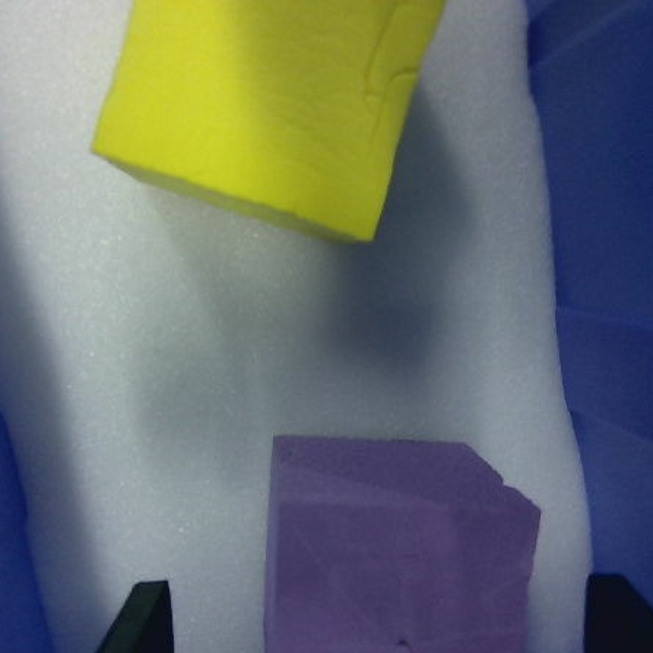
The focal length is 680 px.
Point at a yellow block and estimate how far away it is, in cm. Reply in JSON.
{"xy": [266, 110], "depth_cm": 13.3}
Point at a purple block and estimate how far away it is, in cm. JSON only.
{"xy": [398, 571], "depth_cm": 15.1}
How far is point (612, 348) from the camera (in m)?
0.177
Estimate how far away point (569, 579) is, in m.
0.216
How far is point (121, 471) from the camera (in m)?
0.202
